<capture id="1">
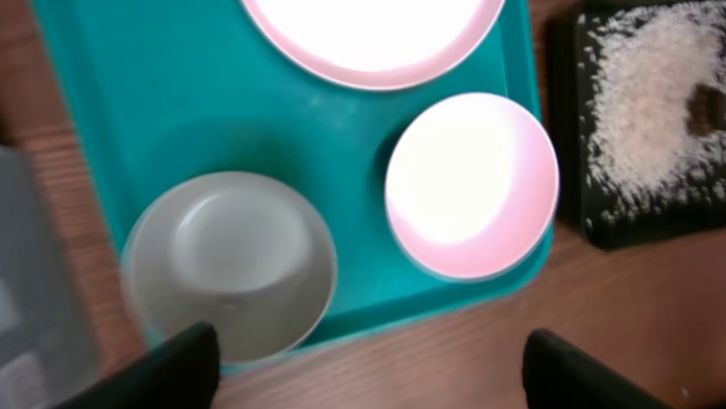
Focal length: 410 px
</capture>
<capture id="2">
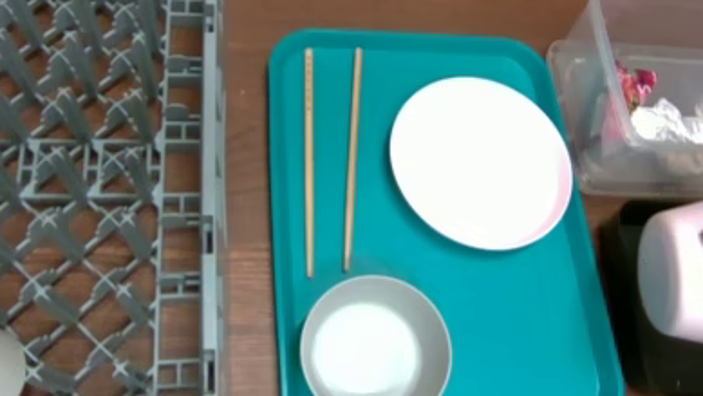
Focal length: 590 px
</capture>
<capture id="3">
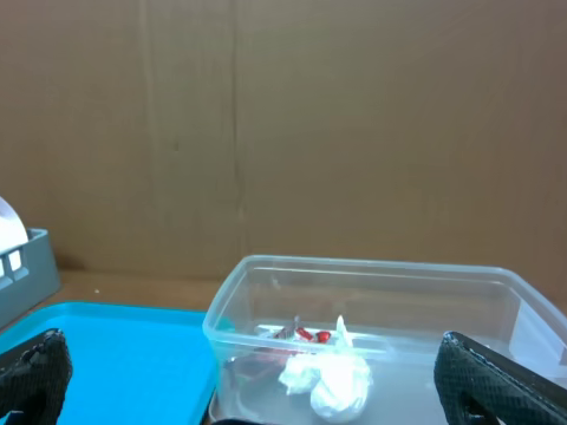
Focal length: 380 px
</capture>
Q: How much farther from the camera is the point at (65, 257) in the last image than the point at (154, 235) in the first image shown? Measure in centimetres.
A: 46.1 cm.
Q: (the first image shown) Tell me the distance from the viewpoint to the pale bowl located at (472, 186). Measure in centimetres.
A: 29.6 cm.
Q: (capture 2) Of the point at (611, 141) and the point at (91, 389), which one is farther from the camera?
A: The point at (611, 141).
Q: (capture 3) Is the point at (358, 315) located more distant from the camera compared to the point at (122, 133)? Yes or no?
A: No.
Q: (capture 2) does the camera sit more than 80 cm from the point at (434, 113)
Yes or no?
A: No.
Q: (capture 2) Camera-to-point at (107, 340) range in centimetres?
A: 44.3 cm.
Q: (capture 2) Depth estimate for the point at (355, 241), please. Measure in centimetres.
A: 53.4 cm.
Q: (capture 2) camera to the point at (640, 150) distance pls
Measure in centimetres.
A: 52.1 cm.
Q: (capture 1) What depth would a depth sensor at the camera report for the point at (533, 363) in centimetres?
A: 9.0 cm.
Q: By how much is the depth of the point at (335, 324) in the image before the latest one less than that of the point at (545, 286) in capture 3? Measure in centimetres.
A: 10.7 cm.
